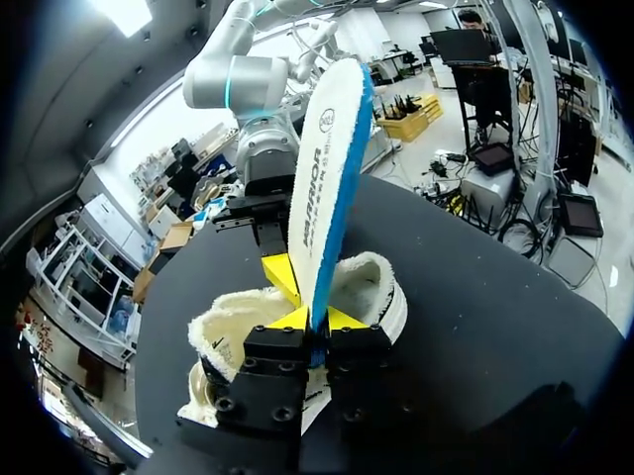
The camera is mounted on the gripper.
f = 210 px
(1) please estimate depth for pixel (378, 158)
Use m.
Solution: 1.710 m.
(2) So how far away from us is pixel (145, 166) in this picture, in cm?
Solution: 323.6 cm.
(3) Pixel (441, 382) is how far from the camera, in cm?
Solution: 10.6 cm.
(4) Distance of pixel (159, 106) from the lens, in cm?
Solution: 279.8 cm.
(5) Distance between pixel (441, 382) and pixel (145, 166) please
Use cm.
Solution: 523.7 cm.
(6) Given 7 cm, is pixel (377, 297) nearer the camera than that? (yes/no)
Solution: No.
